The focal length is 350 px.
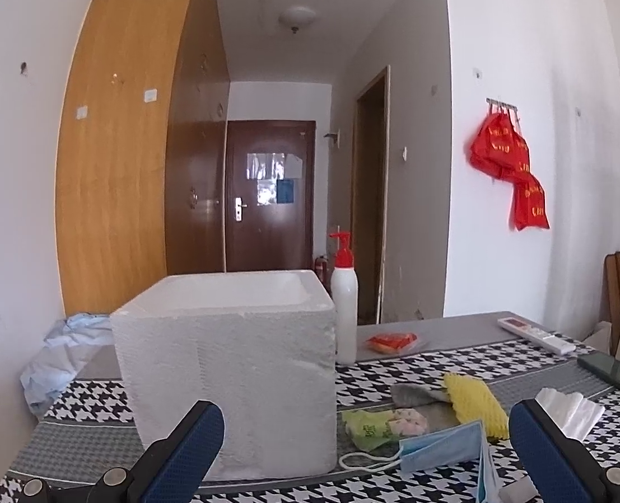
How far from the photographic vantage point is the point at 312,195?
4054 mm

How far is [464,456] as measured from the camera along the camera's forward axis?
0.258 m

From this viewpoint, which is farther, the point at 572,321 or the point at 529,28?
the point at 572,321

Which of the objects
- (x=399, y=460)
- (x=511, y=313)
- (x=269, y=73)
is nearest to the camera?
(x=399, y=460)

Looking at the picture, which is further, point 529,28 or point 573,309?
point 573,309

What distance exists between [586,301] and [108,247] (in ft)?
9.064

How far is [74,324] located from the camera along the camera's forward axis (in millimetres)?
1294

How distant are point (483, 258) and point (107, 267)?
70.16 inches

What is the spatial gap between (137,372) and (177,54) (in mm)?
1559

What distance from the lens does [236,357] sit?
24.4 cm

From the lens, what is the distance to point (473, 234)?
152.4cm

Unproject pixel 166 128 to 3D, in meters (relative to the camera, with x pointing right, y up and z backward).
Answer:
(-0.641, 0.550, -1.364)

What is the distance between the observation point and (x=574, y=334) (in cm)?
174.0

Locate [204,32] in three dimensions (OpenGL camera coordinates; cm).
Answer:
(-72.2, 141.2, -181.6)

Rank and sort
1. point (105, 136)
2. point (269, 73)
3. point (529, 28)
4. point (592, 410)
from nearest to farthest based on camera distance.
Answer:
point (592, 410)
point (105, 136)
point (529, 28)
point (269, 73)

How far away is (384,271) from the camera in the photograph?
2326 mm

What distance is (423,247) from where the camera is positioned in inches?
68.97

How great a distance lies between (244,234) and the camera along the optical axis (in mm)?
3975

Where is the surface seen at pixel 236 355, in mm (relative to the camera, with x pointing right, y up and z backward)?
(-56, -75, -244)

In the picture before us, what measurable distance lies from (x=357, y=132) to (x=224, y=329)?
2.929 meters

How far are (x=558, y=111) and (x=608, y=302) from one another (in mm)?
1409

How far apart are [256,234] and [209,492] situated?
150.03 inches

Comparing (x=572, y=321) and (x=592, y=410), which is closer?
(x=592, y=410)
